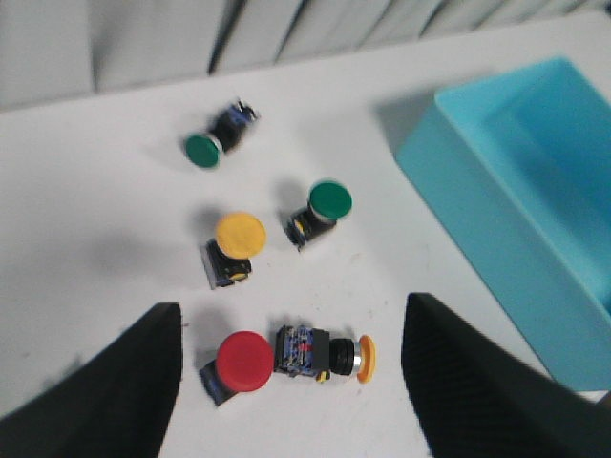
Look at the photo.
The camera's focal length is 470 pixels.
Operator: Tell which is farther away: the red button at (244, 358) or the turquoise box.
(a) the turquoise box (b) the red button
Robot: (a)
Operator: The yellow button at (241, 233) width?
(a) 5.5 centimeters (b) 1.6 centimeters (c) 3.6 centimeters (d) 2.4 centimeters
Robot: (c)
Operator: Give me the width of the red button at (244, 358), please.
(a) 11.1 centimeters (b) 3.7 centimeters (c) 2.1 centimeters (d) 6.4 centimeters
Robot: (b)
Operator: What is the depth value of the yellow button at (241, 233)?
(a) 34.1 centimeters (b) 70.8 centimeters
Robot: (a)
